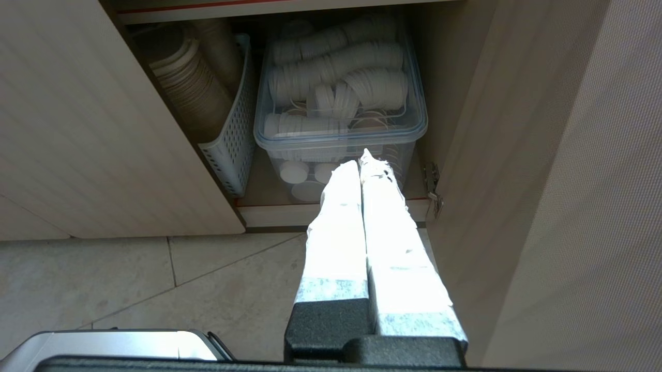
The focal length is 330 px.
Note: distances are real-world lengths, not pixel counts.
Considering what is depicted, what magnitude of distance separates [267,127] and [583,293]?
0.501m

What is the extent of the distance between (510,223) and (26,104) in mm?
624

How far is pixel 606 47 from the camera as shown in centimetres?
21.7

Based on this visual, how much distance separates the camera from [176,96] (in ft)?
1.877

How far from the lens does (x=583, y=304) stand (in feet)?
0.903

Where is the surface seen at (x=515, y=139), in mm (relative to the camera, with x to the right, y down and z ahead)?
(184, -49, 335)

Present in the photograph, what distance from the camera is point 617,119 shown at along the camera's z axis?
21.8 cm

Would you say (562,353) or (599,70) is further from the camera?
(562,353)

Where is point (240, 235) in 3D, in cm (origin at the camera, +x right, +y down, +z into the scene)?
(-23.3, 12.0, 82.7)

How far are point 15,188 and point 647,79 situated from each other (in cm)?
87.4

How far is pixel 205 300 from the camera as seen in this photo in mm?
742

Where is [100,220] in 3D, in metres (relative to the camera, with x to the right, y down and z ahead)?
(-0.510, 0.072, 0.717)

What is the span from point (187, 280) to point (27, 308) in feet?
1.221

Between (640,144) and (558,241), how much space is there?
0.377 ft

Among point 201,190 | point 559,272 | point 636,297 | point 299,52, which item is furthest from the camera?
point 299,52

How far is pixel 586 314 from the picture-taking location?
27.3 cm

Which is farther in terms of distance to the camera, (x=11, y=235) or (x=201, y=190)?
(x=11, y=235)

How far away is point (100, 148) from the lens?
20.09 inches

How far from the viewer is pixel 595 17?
8.68 inches

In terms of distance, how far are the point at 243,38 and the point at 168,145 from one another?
0.378 metres

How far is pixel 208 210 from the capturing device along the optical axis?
0.682m

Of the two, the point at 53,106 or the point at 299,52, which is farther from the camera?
the point at 299,52

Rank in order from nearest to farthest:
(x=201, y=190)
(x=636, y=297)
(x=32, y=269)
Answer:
(x=636, y=297)
(x=201, y=190)
(x=32, y=269)
